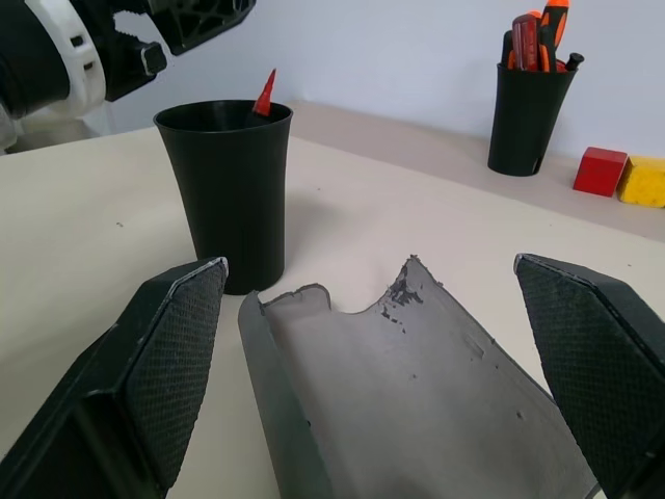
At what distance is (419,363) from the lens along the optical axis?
0.729 ft

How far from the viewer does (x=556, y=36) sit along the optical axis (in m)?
0.433

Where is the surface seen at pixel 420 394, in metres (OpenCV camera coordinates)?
(0.046, 0.073, 0.206)

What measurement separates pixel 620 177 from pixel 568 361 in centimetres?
44.8

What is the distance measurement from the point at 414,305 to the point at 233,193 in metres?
0.123

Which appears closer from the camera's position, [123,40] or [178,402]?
[178,402]

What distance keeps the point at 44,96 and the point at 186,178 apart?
0.272ft

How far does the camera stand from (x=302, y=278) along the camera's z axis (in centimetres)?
29.5

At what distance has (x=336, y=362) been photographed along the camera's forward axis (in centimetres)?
22.5

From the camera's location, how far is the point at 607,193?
0.436 m

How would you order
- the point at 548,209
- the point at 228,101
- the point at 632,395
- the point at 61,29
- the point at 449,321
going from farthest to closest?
the point at 548,209 → the point at 228,101 → the point at 449,321 → the point at 61,29 → the point at 632,395

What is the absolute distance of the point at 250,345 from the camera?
0.204m

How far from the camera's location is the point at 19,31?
145 mm

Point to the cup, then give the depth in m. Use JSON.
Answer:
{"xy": [229, 187], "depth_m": 0.231}

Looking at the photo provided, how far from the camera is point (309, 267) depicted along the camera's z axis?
308mm

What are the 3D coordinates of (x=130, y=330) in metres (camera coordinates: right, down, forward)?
(-0.031, 0.012, 0.063)

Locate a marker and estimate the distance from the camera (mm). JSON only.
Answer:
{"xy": [263, 97], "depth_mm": 257}

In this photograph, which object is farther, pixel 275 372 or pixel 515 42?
pixel 515 42

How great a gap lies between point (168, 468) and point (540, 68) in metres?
0.497
